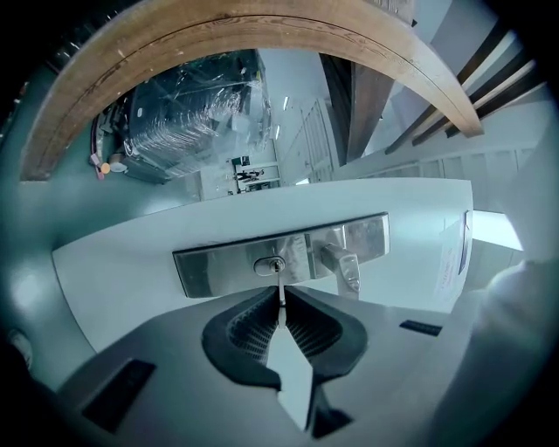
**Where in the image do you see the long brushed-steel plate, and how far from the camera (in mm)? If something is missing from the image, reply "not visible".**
column 214, row 271, 154 mm

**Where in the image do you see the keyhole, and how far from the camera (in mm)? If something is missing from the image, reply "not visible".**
column 275, row 266, 160 mm

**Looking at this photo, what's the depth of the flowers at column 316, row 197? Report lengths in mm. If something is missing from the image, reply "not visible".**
not visible

